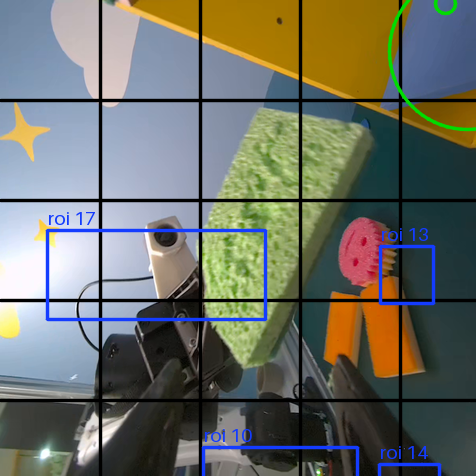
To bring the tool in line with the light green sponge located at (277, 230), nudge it right.
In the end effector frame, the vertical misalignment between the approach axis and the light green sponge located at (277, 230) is 1.1 inches up.
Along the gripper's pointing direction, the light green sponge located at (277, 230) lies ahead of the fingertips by 1.8 inches.
